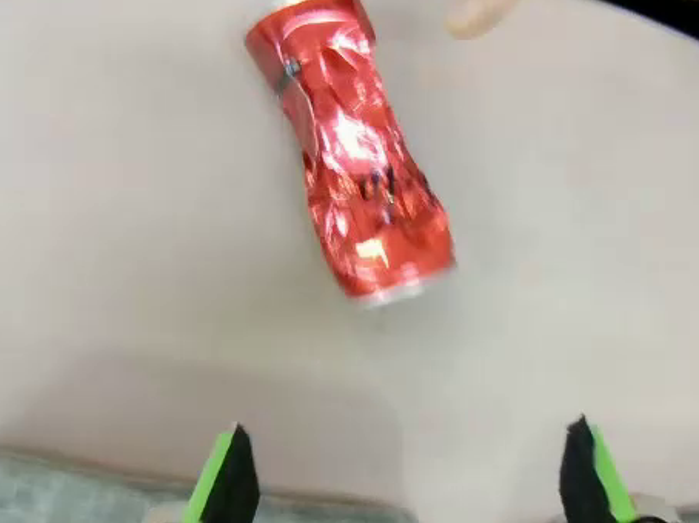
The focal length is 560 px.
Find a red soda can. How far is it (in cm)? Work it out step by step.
Location: (353, 205)
Endpoints: (302, 163), (397, 125)
Apparent size = sqrt((397 - 302)**2 + (163 - 125)**2) = 102 px
Real size ~ 4.1 cm
Depth = focal length * real size / apparent size = 560 * 4.1 / 102 = 22.5 cm
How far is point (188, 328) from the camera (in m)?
0.259
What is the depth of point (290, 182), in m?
0.251
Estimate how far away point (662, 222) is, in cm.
27.5
